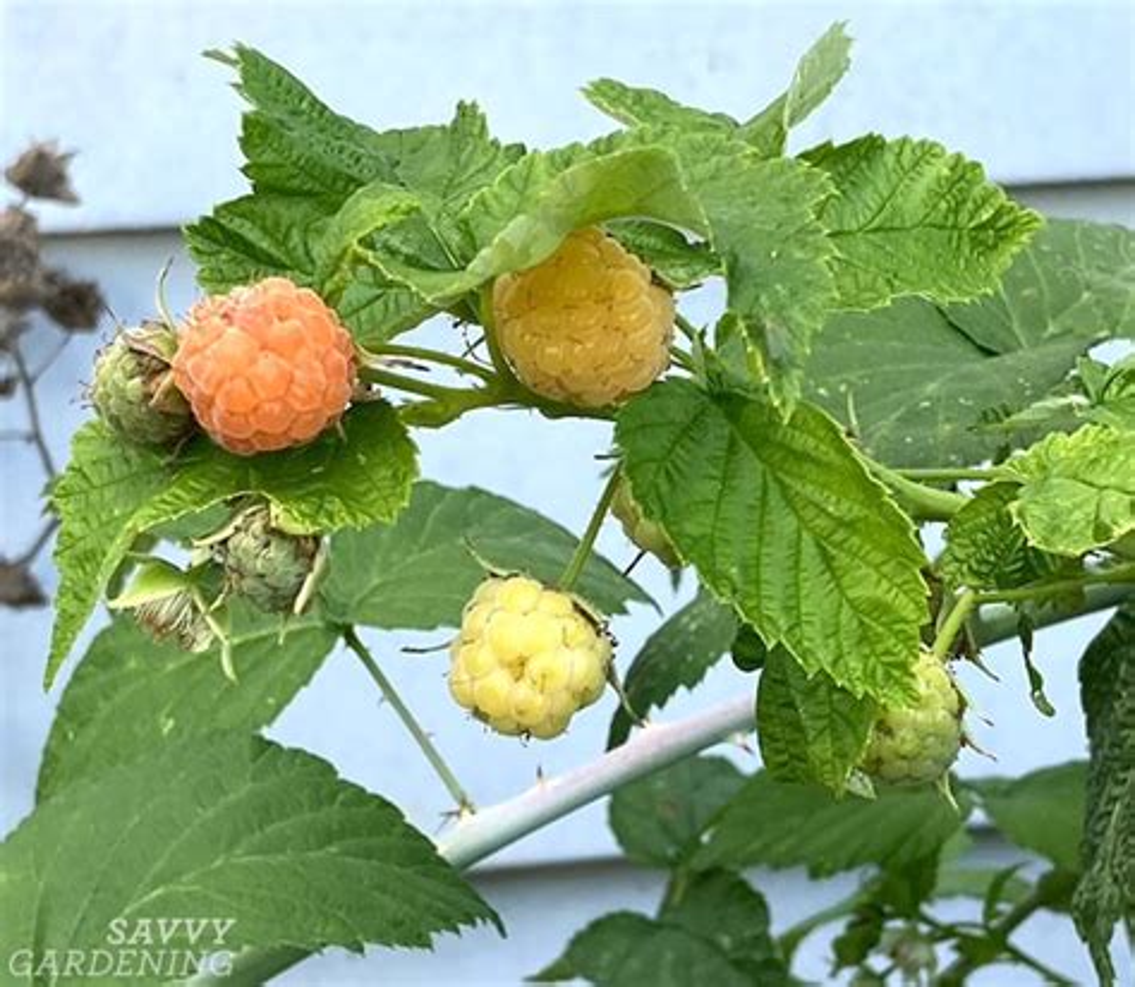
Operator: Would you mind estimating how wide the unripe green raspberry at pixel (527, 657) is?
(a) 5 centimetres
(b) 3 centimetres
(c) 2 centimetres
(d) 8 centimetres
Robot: c
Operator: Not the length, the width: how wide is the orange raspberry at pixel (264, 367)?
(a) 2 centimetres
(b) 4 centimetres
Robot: a
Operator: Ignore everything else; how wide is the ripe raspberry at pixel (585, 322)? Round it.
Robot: 2 centimetres
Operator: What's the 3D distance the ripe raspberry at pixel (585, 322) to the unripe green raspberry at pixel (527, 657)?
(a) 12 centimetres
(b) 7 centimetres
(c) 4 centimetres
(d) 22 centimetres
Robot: c
